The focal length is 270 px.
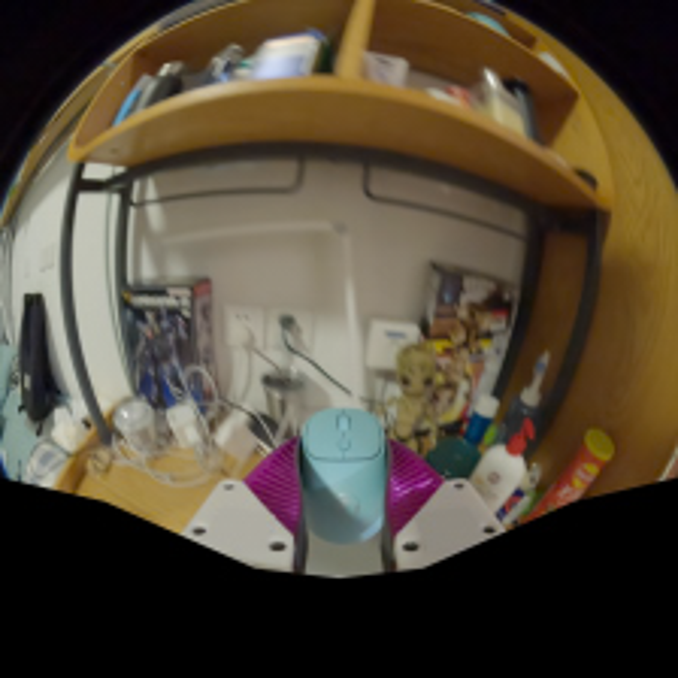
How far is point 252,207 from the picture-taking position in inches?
16.70

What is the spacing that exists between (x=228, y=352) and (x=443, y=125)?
1.757ft

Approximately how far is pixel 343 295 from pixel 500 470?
0.406 metres

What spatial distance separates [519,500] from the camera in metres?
0.316

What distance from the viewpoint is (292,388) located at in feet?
1.531

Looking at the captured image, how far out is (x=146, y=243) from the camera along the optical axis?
16.89 inches

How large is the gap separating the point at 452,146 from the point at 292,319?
393 mm

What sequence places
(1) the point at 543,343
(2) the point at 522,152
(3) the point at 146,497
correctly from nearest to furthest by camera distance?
(2) the point at 522,152
(3) the point at 146,497
(1) the point at 543,343

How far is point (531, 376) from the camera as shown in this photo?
1.500ft

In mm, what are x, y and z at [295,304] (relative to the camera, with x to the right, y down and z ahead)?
(-84, -64, 494)

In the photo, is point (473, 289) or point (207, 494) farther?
point (473, 289)

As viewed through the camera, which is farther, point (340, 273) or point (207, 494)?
point (340, 273)

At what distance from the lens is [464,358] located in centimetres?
47.0

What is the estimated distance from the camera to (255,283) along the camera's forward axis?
1.562 feet

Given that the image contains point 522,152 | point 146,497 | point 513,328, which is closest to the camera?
point 522,152

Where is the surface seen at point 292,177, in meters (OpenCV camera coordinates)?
(-0.084, -0.285, 0.401)

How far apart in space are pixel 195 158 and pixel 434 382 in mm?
566

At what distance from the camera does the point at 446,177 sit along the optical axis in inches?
11.79

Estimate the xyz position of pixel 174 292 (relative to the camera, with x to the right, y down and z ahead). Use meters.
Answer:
(-0.289, -0.081, 0.393)

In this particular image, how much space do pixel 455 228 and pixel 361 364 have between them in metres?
0.335

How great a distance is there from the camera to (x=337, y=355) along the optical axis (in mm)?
533

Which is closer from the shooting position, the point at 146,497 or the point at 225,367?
the point at 146,497

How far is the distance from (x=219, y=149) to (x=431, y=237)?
396 millimetres
